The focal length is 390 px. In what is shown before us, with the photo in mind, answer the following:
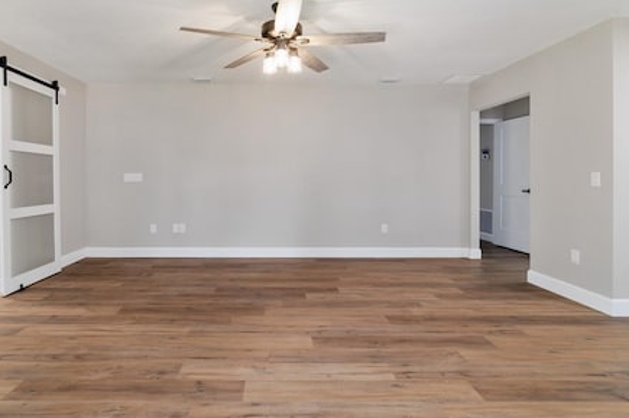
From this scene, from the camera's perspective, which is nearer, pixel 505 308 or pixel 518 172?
pixel 505 308

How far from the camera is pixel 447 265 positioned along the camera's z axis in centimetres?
513

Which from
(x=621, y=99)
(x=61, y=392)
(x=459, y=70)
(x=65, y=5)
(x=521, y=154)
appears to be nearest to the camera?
(x=61, y=392)

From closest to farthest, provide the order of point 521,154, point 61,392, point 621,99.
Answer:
point 61,392
point 621,99
point 521,154

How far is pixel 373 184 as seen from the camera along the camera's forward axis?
18.0 ft

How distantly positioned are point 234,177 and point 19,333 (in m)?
3.05

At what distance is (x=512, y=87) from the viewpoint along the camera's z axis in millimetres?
4537

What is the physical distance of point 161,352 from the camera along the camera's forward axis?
2456 mm

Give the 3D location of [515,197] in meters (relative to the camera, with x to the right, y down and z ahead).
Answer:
(3.00, -0.21, 6.34)

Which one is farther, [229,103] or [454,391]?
[229,103]

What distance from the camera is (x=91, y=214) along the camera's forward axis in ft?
16.6

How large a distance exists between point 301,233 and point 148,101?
272 centimetres

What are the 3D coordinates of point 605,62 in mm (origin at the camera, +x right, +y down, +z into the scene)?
(2309, -1190, 3342)

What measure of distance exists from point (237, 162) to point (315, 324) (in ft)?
9.36

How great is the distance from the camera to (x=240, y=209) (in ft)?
17.3

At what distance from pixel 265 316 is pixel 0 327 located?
1942 millimetres

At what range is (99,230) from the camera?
5.09 metres

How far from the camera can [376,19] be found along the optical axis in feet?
9.93

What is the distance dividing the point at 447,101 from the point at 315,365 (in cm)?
430

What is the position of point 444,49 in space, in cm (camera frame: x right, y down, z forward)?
(125, -157, 390)

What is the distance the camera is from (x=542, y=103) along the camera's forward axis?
4054 mm

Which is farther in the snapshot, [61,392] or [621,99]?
[621,99]

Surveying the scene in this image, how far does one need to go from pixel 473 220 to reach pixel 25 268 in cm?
535
